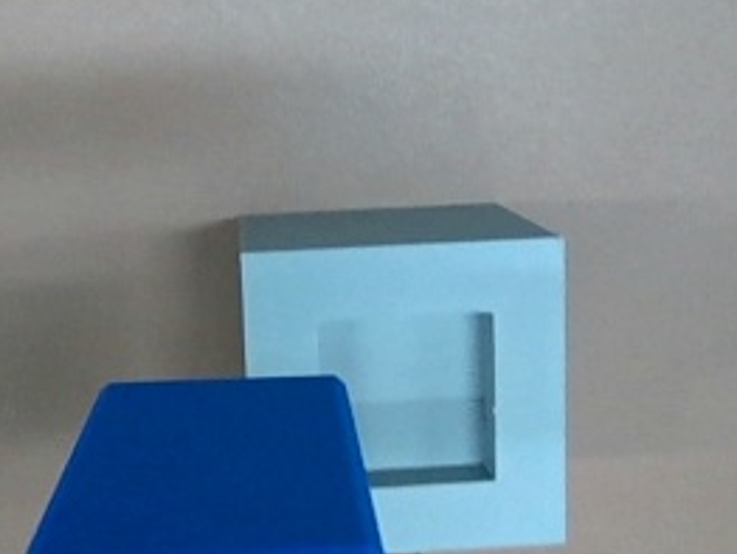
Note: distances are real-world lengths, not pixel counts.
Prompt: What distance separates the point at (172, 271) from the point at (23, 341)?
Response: Taking depth into account, the point at (172, 271) and the point at (23, 341) are 5.8 cm apart.

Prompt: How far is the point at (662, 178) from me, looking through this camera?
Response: The depth of the point at (662, 178) is 39.0 cm.

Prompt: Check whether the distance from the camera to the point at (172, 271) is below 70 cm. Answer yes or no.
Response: yes

